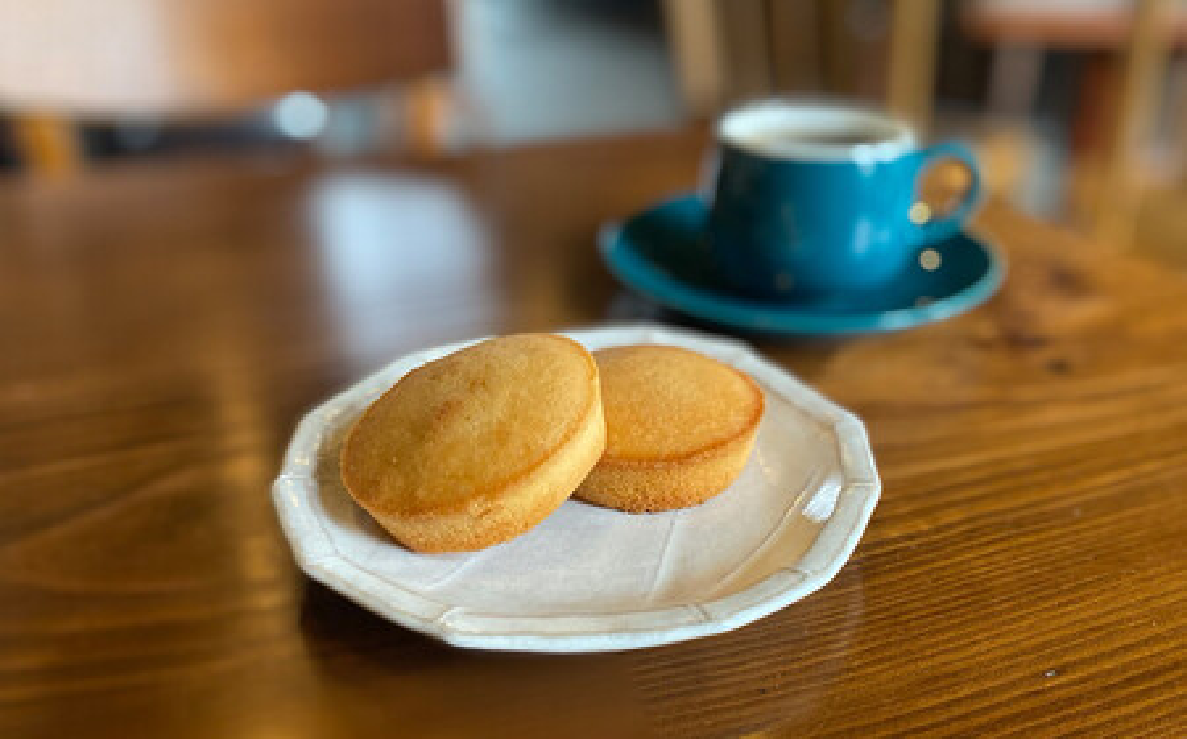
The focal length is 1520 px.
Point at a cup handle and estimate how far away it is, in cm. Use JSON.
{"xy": [961, 209], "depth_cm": 56.9}
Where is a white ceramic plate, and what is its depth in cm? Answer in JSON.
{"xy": [594, 542], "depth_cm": 41.5}
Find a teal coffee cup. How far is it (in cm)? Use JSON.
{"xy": [824, 199], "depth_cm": 54.0}
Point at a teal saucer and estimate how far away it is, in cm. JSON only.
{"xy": [697, 291], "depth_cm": 56.4}
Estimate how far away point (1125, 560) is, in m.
0.428
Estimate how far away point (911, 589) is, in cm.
41.9
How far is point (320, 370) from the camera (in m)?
0.527
